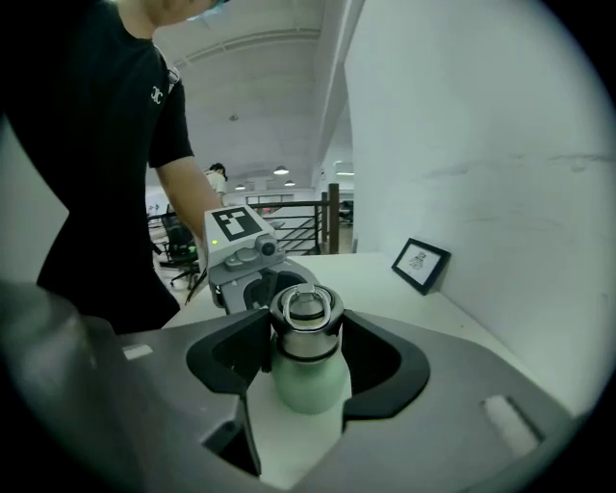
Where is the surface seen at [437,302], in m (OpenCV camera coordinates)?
(0.277, 0.132, 0.239)

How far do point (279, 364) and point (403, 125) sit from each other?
614 millimetres

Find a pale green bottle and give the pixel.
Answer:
(311, 379)

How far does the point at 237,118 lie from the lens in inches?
100.58

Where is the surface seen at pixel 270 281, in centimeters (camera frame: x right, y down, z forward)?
(-4.9, 5.2, 18.1)

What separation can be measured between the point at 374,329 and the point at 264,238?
0.485 feet

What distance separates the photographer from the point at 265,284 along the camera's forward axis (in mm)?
178

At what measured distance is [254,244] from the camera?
0.171m

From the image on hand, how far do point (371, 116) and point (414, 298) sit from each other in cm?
75.4

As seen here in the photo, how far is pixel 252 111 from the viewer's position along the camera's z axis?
2454mm

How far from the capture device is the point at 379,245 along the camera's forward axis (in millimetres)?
598

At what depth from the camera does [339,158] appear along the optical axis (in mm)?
3825

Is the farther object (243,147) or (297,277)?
(243,147)

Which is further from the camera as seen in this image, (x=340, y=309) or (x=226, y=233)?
(x=226, y=233)

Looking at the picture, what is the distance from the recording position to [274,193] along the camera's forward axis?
5075mm

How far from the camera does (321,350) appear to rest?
8.0 cm

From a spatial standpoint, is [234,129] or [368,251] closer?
[368,251]

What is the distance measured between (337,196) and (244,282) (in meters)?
1.965

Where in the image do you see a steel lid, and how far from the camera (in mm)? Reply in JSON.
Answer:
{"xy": [306, 314], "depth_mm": 86}
